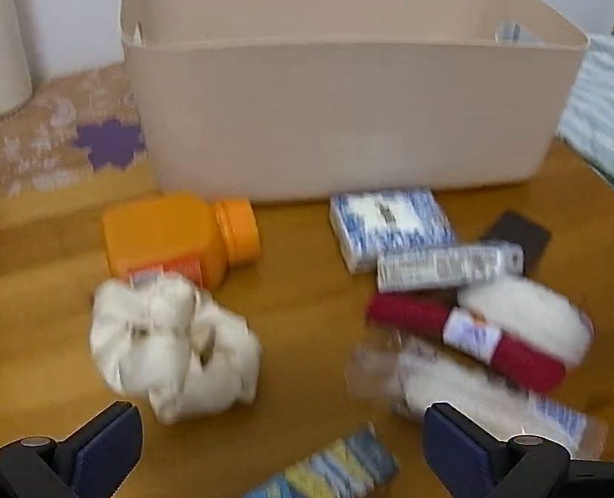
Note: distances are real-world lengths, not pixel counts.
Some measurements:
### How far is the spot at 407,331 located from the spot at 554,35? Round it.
25 centimeters

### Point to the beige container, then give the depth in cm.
345,92, 29 centimeters

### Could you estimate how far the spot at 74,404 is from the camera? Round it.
24 centimeters

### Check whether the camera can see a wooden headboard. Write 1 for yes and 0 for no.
0

